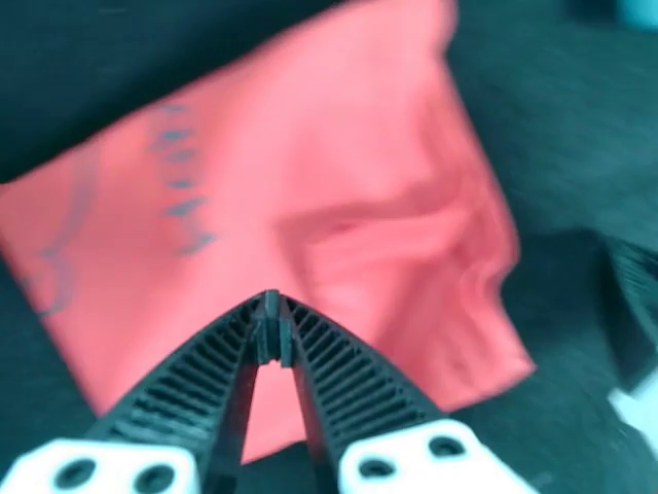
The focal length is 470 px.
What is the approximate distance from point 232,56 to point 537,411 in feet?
0.668

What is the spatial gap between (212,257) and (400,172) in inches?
3.41

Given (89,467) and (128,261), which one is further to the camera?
(128,261)

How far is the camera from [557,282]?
0.664 ft

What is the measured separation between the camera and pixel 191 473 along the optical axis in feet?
0.234

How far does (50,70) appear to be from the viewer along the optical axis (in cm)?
20.3

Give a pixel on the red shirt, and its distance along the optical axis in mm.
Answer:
(339,196), 194 mm

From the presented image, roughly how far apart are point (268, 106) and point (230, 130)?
1.8cm

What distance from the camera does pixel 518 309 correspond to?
0.204 m

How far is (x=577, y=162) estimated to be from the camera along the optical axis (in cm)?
19.5

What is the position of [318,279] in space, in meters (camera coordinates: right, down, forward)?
(0.000, 0.016, 0.198)

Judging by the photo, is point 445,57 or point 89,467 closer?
point 89,467

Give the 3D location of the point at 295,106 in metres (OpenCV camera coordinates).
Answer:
(-0.009, -0.055, 0.190)

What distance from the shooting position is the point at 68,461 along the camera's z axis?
7.2cm

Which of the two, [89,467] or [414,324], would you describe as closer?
[89,467]

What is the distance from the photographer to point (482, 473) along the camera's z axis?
7.2 cm

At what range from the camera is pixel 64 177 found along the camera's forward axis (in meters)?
0.201

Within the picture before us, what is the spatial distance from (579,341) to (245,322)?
0.523ft
